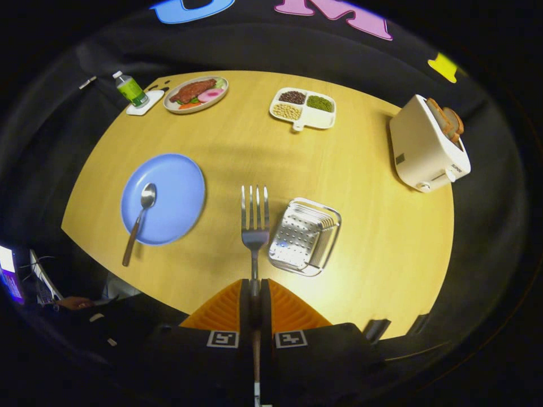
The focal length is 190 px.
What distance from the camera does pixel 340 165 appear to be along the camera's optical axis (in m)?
0.350

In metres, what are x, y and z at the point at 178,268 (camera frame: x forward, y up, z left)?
(0.294, -0.139, 0.172)

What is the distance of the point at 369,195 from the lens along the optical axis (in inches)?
12.92

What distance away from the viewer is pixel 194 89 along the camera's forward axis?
0.420 metres

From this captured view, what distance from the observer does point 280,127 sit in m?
0.390

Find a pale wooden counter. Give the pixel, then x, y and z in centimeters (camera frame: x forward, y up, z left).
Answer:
(241, 147), at (37.4, 13.8, 6.1)

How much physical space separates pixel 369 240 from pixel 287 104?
0.398 meters

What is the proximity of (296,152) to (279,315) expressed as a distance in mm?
339

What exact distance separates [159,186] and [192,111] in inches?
9.97

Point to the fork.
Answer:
(254,223)

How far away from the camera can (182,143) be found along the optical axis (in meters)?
0.386

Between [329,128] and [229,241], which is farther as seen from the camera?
[329,128]

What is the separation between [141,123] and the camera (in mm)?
424

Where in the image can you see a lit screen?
[4, 268]

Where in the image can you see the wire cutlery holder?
(304, 236)

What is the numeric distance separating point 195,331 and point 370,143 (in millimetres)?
468

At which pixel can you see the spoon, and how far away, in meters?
(139, 220), 0.309 meters

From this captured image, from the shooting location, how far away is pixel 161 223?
12.49 inches

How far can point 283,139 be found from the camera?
1.235ft

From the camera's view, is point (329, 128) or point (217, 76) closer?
point (329, 128)

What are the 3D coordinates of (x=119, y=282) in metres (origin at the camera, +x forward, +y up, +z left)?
(0.833, -0.620, 1.034)

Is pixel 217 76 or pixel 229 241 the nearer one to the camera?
pixel 229 241
